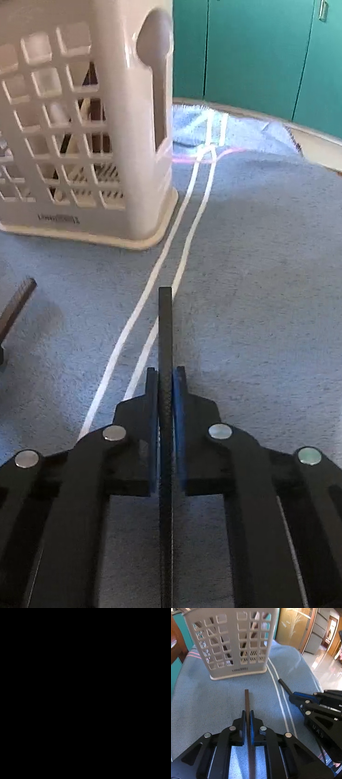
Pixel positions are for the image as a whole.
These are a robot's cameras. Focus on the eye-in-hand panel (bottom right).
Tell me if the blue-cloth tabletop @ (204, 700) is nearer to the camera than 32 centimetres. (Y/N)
Y
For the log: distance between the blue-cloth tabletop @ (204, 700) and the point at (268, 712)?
~120 millimetres
